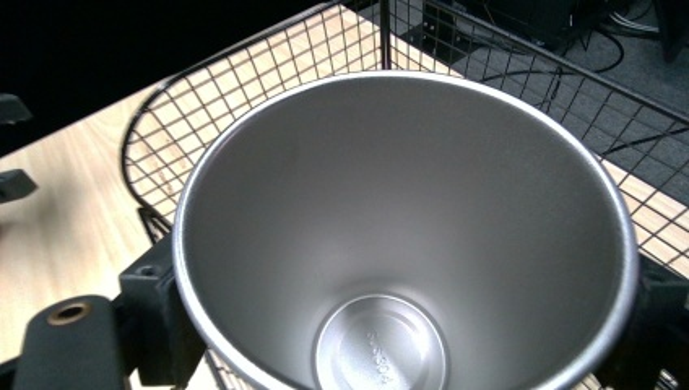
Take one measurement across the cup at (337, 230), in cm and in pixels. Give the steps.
Physical size ≈ 7.6 cm
Endpoints: (174, 230), (632, 230)
Size in the image = 632 - 174 = 458 px
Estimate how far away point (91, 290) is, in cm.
30.2
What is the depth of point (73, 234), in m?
0.338
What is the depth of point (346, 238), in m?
0.121
